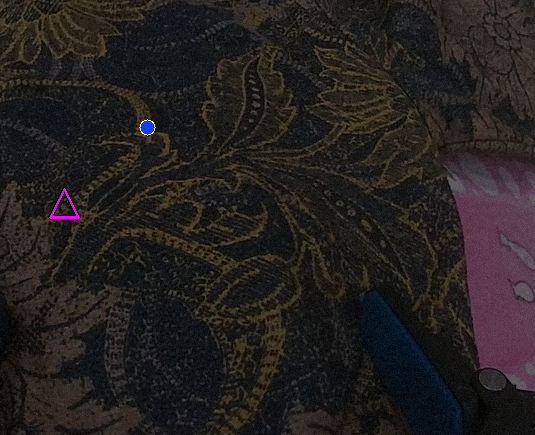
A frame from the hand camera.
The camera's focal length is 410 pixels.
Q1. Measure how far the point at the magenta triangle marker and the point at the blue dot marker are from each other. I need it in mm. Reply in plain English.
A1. 40 mm

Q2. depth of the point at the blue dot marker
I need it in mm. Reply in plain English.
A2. The depth is 133 mm.

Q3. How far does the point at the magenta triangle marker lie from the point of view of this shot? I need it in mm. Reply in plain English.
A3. Maybe 112 mm.

